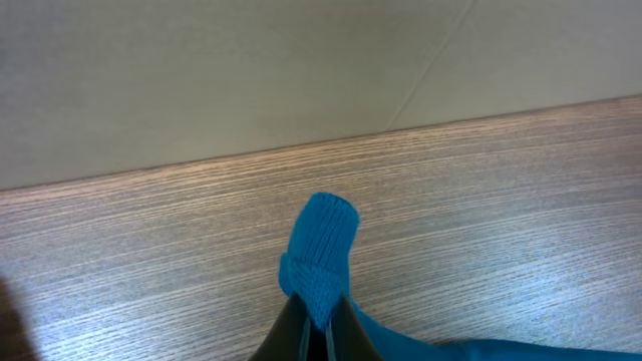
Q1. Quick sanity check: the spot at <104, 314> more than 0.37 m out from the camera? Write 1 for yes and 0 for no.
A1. 0

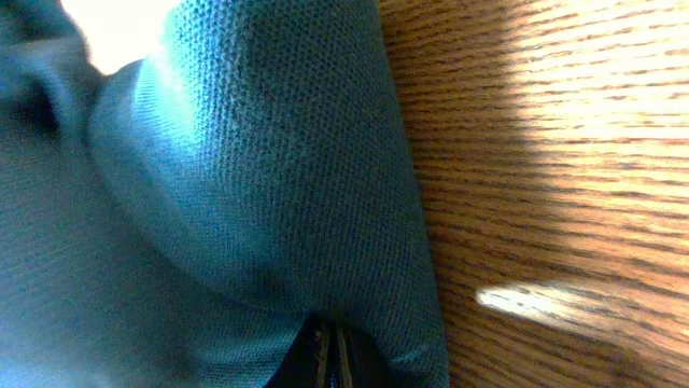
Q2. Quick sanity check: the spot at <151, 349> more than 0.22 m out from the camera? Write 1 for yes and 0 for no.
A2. 0

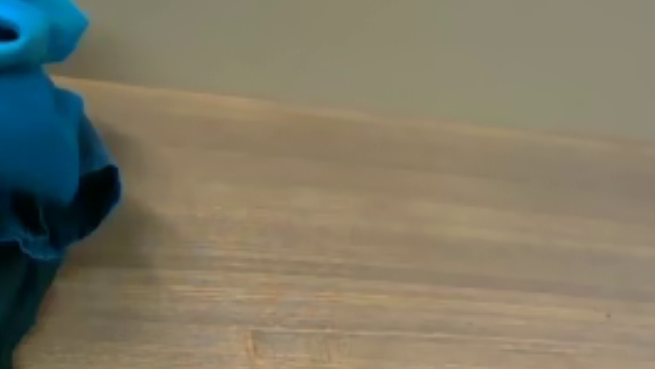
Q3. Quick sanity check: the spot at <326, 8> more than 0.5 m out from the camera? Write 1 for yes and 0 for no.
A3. 1

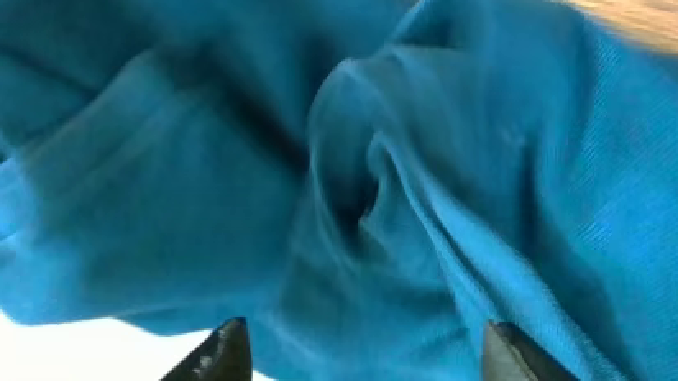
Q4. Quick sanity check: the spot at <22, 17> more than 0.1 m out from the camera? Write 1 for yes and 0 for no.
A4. 1

